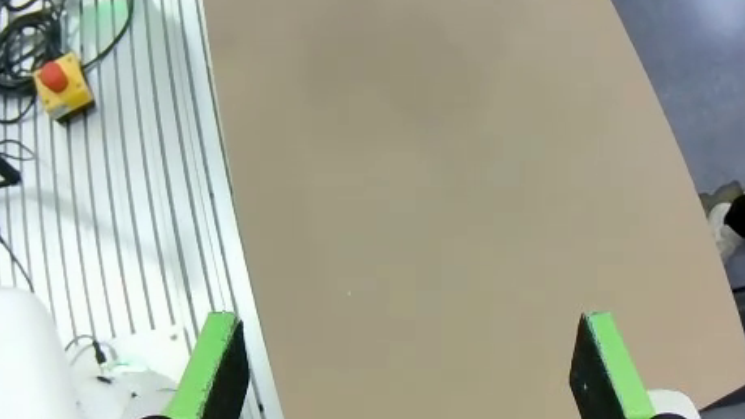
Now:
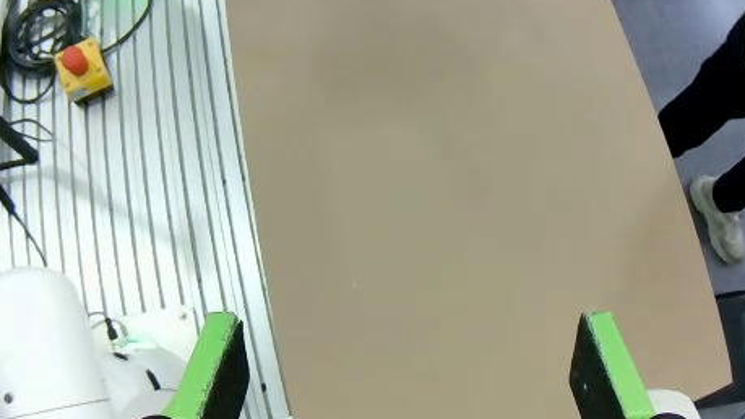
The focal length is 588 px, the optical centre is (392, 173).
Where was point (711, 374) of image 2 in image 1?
[732, 371]
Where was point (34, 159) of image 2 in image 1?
[17, 180]
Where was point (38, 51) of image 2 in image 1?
[18, 70]
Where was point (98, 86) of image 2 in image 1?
[79, 103]
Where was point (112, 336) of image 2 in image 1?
[101, 360]
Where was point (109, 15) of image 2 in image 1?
[89, 30]
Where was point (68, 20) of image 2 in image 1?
[48, 37]
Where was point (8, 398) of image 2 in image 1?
out of view
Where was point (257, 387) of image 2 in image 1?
[254, 408]
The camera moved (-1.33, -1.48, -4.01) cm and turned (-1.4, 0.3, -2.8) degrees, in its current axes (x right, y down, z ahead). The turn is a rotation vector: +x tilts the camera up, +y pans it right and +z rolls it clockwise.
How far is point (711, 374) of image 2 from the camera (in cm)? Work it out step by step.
In image 1: (732, 371)
Lens distortion: too large to triangulate
Depth by eye: about 71.5 cm
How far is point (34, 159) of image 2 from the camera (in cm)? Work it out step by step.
In image 1: (17, 180)
Lens distortion: too large to triangulate
Depth by eye: about 76.9 cm
